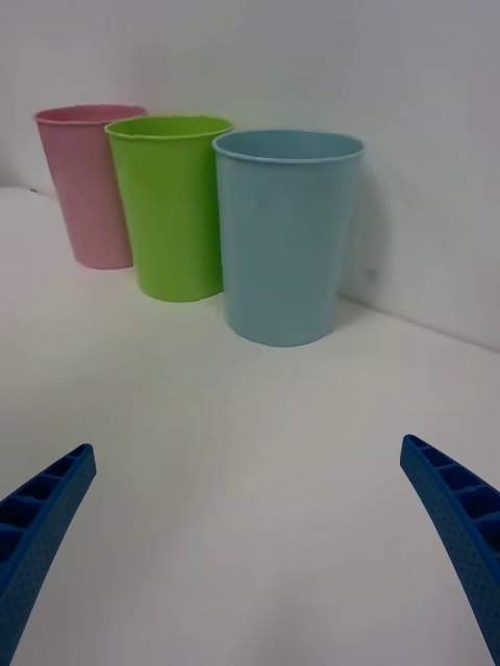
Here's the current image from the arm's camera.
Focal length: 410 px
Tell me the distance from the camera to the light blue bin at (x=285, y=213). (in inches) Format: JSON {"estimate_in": 16.1}
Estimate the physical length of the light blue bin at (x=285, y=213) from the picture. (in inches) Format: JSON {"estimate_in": 10.4}
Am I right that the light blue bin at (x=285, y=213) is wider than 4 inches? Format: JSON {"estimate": true}
